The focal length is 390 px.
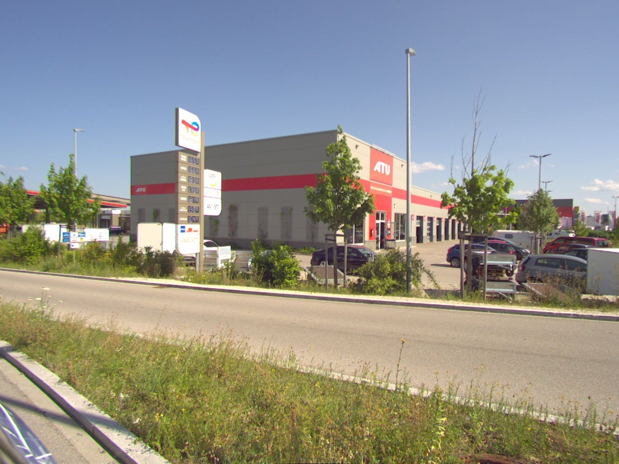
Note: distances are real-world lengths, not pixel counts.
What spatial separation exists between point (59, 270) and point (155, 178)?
962 inches

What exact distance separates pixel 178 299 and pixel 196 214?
5.94 meters

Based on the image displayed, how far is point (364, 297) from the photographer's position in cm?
1037

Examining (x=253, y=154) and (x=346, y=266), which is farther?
(x=253, y=154)

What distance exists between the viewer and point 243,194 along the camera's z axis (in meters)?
33.1

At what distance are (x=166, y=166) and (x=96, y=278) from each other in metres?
26.1

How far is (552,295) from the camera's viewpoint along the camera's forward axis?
408 inches

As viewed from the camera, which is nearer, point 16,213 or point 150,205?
point 16,213

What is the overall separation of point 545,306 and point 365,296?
170 inches

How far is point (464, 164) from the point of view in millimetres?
10599

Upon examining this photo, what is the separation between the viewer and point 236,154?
33.4m

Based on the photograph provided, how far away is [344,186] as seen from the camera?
12.5 metres

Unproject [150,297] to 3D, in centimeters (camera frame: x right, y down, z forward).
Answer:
(-418, 167, 1028)

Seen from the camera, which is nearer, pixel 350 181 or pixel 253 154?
pixel 350 181

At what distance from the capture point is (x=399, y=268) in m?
10.8

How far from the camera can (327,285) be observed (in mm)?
13041

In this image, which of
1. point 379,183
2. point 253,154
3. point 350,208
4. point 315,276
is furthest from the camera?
point 379,183

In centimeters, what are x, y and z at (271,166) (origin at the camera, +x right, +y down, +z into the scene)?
(-305, -513, 3141)

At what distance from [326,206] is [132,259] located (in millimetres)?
10035

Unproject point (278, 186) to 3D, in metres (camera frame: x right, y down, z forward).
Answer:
(-2.45, -3.57, 31.04)

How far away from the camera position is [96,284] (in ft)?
43.1

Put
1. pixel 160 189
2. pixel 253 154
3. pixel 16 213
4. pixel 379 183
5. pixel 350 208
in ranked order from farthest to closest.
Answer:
pixel 160 189 > pixel 379 183 > pixel 253 154 > pixel 16 213 > pixel 350 208

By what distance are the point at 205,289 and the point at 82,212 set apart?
44.0 feet
